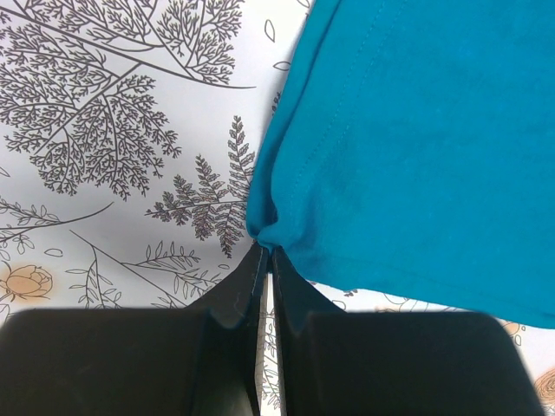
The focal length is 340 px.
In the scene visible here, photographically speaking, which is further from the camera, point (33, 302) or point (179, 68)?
point (33, 302)

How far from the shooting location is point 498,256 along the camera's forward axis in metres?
0.17

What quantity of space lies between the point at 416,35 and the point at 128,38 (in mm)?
100

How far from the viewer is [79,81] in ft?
0.38

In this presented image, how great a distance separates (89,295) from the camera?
15.3 centimetres

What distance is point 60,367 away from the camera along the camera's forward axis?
30 millimetres

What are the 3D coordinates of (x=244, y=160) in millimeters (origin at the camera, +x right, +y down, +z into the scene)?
(-10, -20, 134)

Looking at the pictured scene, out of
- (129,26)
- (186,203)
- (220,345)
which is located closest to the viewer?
(220,345)

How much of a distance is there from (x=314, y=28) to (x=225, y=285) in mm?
91

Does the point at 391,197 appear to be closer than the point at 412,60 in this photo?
No

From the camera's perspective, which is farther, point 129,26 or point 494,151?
point 494,151

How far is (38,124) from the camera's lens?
0.12 metres

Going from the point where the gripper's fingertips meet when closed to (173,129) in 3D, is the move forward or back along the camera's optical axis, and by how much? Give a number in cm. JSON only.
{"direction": "back", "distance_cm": 2.3}

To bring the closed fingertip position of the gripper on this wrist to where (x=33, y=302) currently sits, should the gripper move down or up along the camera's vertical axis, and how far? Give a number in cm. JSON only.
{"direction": "down", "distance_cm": 2.3}

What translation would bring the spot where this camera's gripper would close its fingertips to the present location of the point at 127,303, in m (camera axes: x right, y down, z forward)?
(-0.065, 0.025, 0.007)

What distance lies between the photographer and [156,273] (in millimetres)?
152

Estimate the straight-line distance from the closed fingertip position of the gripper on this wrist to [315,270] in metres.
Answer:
0.03

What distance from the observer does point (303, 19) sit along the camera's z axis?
0.12m

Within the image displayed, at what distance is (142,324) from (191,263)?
4.79 inches

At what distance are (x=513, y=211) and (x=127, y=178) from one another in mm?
172

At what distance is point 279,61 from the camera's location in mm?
120

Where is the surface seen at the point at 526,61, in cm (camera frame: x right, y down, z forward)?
(9.8, -5.7, 12.8)

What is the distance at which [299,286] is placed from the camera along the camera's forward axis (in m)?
0.09

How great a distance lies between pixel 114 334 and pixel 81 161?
11.5 centimetres

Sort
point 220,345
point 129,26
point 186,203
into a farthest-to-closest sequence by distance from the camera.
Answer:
point 186,203, point 129,26, point 220,345

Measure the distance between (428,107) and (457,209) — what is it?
0.168ft

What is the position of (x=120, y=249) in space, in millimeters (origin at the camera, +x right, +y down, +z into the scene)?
(-64, 16, 144)
